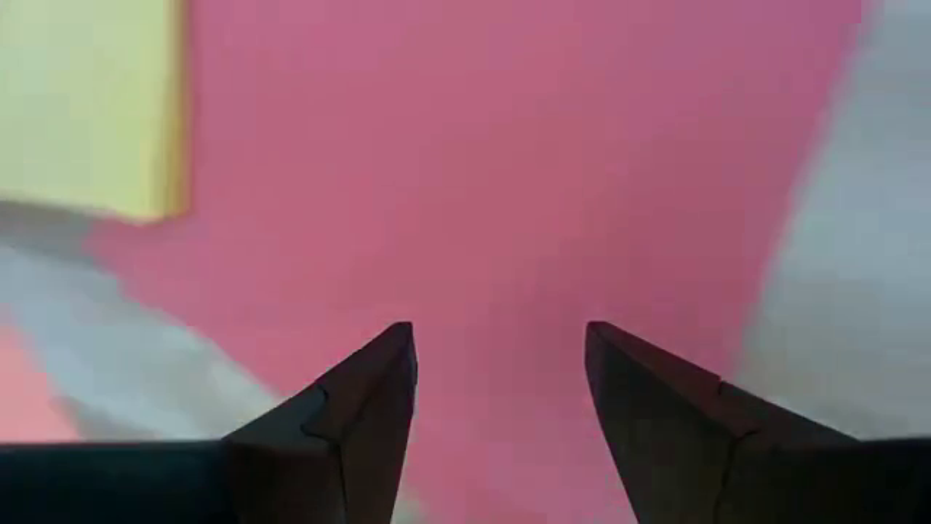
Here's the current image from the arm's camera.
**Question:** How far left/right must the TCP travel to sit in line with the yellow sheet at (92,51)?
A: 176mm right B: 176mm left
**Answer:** B

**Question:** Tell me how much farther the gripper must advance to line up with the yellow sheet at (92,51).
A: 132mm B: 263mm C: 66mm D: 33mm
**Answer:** A

